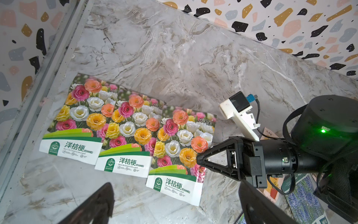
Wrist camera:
how far sideways is the end packet at (180, 136) from the tool tip
Use centimeters.
Answer: 0.7 centimeters to the right
How far from the camera would you say the end packet at (180, 136) is?
a) 68.4 centimeters
b) 27.6 centimeters
c) 43.4 centimeters
Answer: b
